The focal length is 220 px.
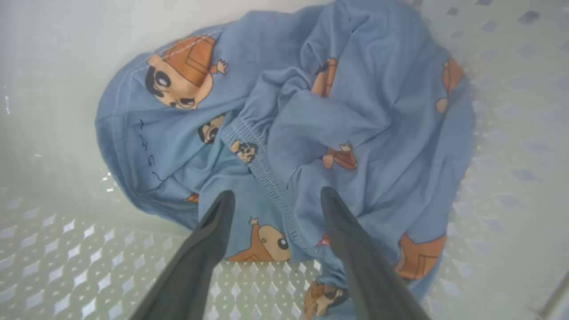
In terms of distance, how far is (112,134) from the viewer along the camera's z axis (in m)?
0.125

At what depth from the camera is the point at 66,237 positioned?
0.397 ft

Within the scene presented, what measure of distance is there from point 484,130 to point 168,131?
0.511 feet

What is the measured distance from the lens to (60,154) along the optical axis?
0.134m

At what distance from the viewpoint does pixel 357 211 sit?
0.110 meters

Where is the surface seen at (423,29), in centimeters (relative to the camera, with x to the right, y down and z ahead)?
(6.7, -6.1, 10.0)

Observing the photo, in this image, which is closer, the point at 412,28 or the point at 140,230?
the point at 412,28

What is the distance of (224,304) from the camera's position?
0.122m

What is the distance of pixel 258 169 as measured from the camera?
0.122m

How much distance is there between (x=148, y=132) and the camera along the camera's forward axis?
0.416ft

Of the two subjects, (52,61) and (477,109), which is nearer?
(477,109)

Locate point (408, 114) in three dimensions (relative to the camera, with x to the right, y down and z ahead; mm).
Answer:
(60, -21, 103)

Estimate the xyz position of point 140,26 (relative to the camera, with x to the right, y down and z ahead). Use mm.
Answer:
(-83, -76, 122)

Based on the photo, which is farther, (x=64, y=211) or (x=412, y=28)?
(x=64, y=211)

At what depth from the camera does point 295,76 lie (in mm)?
112

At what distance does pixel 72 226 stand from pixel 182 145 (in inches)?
3.34

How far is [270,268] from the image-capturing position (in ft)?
0.472

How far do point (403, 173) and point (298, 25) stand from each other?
0.307 feet

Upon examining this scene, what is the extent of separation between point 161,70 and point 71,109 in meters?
0.074

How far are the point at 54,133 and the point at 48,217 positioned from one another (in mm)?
52

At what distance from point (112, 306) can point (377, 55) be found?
18.0cm
